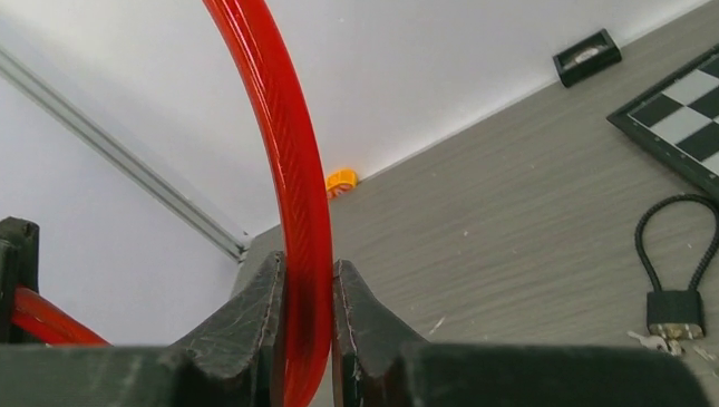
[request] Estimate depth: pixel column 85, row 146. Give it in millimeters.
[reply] 830
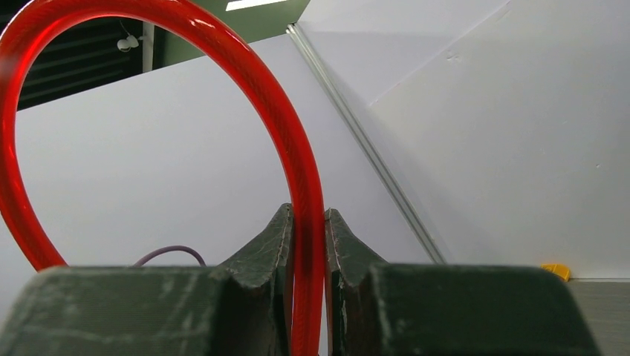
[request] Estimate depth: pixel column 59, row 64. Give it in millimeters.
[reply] 2204
